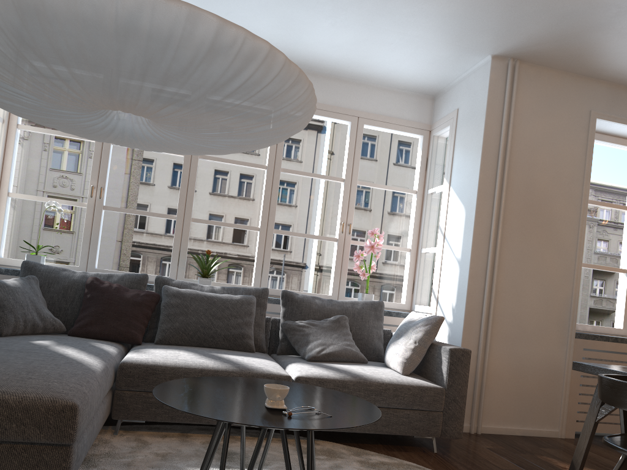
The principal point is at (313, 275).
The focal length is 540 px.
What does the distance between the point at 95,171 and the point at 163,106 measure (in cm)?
275

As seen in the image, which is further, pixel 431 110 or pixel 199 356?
pixel 431 110

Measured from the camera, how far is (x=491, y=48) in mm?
3907

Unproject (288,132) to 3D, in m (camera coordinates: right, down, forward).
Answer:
(-0.10, -0.59, 2.22)

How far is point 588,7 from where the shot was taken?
3.27 m

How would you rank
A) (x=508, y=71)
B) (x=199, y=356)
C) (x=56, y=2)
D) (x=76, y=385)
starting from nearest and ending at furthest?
(x=56, y=2) → (x=76, y=385) → (x=199, y=356) → (x=508, y=71)

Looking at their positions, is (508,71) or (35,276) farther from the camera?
(508,71)

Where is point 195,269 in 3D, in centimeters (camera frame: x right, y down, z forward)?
(-1273, -66, 5847)

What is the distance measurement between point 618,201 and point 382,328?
2273 inches

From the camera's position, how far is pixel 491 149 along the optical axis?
13.2 feet

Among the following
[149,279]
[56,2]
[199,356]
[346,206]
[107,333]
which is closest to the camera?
[56,2]

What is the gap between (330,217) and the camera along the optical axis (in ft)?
182

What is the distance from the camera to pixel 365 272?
4.59 meters

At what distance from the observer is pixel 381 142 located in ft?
180

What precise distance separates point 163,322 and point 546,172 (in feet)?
9.93

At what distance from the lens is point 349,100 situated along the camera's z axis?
477cm

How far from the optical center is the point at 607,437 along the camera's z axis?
2423 millimetres

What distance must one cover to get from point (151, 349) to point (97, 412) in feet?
2.83

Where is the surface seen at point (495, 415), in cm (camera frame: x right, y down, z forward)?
(135, 104, 402)

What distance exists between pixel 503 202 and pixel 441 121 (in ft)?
3.67

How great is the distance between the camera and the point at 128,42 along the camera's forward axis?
153 cm

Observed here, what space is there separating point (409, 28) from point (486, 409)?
2789mm
